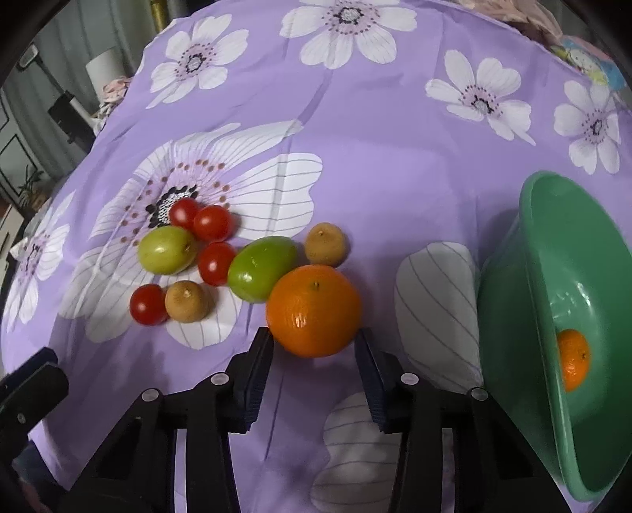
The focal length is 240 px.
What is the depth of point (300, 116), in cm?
22.2
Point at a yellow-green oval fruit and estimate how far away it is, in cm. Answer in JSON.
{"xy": [168, 249], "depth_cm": 13.5}
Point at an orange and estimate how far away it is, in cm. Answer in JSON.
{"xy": [314, 310], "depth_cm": 10.0}
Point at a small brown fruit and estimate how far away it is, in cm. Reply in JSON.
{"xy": [327, 245], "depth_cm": 13.7}
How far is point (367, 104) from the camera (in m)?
0.252
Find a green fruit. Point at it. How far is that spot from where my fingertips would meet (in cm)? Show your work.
Where the fingertips would meet: pixel (316, 337), depth: about 12.9 cm
Green fruit: pixel (262, 267), depth: about 12.2 cm
Forward = object depth - fingertip depth = 12.2 - 12.9 = -0.7 cm
Right of the fingertips: about -2.8 cm
Down from the fingertips: about -3.8 cm
Distance = sqrt(forward^2 + right^2 + down^2) = sqrt((-0.7)^2 + (-2.8)^2 + (-3.8)^2) = 4.8 cm
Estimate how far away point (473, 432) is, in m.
0.049
